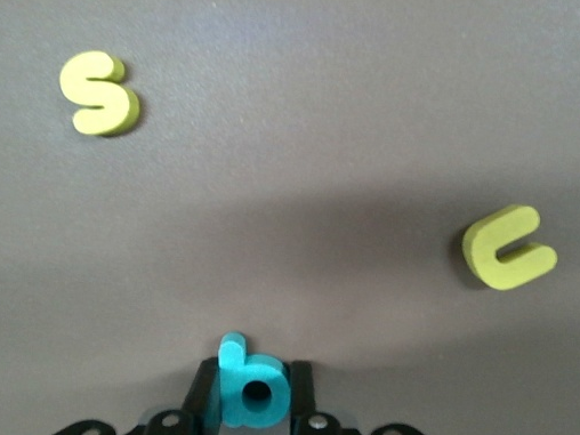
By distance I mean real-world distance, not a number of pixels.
What is the Euclidean distance between pixel [6, 74] and pixel [453, 6]? Roughly is fine. Say it as you would aloud.
fifteen centimetres

Distance between pixel [281, 418] and pixel [288, 104] please
Roughly is fine. Say it as you would aloud.
ten centimetres

How far is pixel [530, 299] from me, looking through this camera? Roughly is fine. Say it as you would aloud.
fifteen centimetres

Distance of pixel [25, 121] relative to pixel [530, 299]? Roughly is fine. Say it as you would aloud.
eighteen centimetres

Find the distance between pixel [264, 296] and the camera. Roughly is fine. Say it as you would aloud.
fifteen centimetres

Distance of pixel [25, 121] from the lens? Roughly is fine. Say it as you would aloud.
fifteen centimetres

